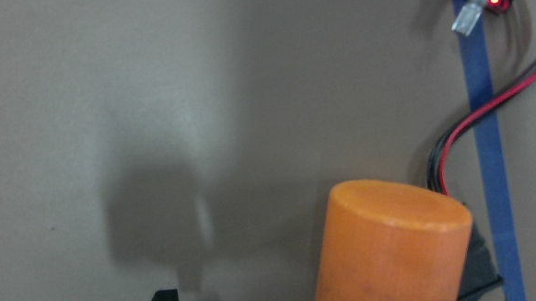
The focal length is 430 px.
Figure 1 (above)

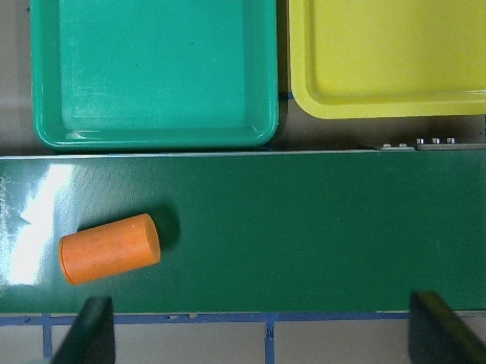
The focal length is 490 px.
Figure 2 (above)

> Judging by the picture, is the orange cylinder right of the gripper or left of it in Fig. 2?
left
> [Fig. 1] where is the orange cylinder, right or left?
right
